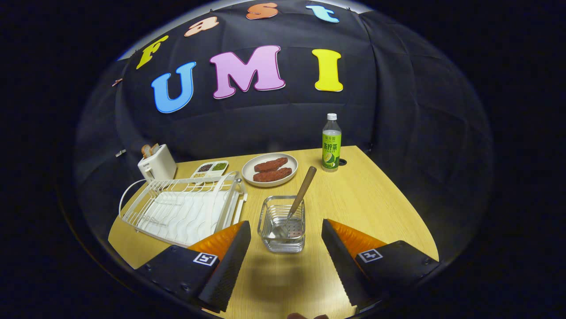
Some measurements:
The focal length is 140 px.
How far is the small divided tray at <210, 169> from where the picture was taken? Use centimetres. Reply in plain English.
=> The distance from the camera to the small divided tray at <210, 169> is 56.3 cm.
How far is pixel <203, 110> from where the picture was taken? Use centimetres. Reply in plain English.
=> The distance from the camera to pixel <203, 110> is 60.5 cm.
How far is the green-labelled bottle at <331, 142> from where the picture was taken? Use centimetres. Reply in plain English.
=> The distance from the camera to the green-labelled bottle at <331, 142> is 42.3 cm.
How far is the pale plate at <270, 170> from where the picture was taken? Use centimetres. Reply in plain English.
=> The distance from the camera to the pale plate at <270, 170> is 50.6 cm.
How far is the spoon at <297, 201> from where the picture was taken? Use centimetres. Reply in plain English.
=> The distance from the camera to the spoon at <297, 201> is 24.7 cm.
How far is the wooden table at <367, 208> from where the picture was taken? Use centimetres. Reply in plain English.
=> The distance from the camera to the wooden table at <367, 208> is 31.0 cm.
